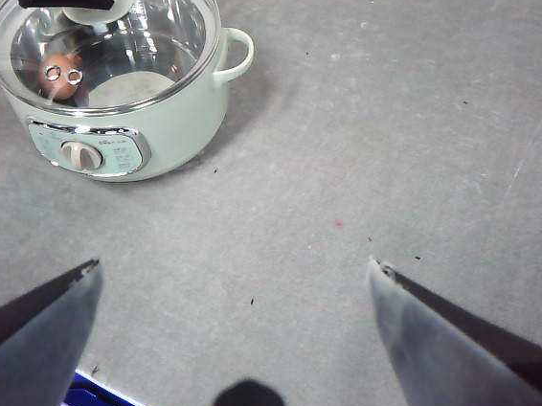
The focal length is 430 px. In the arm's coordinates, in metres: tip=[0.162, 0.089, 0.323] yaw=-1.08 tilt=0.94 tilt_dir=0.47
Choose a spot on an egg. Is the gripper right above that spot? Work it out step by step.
Egg: pixel (59, 65)
Where the gripper would land: (232, 400)
Offset right in the image ≈ -0.204 m
Offset up in the image ≈ 0.333 m
Image right, in the arm's axes = (cos(yaw), sin(yaw)) = (cos(-1.08), sin(-1.08)) = (0.471, -0.882)
Image up, in the arm's axes = (-sin(yaw), cos(yaw)) = (0.882, 0.471)
Move = offset right × image right + offset up × image up = -0.204 × (0.471, -0.882) + 0.333 × (0.882, 0.471) = (0.198, 0.337) m
Goal = tip + move = (0.162, 0.089) + (0.198, 0.337) = (0.360, 0.426) m
Length of the move = √(0.198² + 0.337²) = 0.391 m
Lined up (within 0.02 m)? 0.391 ≥ 0.02, so no
